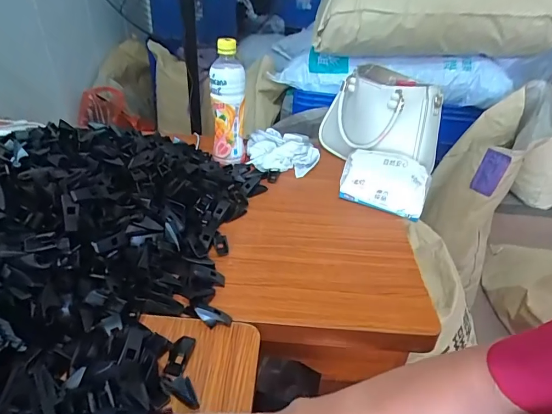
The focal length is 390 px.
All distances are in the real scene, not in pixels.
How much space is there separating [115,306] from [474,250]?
34.35 inches

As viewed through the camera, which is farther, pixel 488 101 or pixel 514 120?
pixel 488 101

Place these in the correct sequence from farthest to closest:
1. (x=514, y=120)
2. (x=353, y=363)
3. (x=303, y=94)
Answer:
(x=303, y=94), (x=514, y=120), (x=353, y=363)

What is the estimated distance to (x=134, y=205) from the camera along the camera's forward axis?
49.5cm

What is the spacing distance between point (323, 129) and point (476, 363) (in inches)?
20.61

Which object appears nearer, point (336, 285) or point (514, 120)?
point (336, 285)

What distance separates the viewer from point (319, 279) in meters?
0.487

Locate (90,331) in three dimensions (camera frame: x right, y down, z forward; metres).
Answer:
(-0.179, 0.120, 0.375)

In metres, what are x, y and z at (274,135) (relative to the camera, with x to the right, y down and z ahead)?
(-0.004, -0.139, 0.758)

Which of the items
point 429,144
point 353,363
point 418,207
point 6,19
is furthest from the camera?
point 6,19

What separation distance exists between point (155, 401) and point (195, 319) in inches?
3.58

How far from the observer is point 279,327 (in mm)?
431

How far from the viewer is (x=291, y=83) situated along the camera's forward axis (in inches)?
44.63

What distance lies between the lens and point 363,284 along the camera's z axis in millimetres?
483

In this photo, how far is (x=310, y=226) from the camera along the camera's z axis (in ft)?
1.913

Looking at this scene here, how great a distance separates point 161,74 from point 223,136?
115.1 centimetres

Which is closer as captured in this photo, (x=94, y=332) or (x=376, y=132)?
(x=94, y=332)

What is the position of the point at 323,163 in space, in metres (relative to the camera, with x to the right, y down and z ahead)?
(0.091, -0.084, 0.745)

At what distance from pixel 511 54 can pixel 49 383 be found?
1.107 meters

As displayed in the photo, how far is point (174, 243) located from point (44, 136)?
24.2cm

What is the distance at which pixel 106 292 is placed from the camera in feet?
1.337

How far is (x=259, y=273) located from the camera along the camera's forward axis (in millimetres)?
492

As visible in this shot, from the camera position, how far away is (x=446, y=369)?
0.330 metres
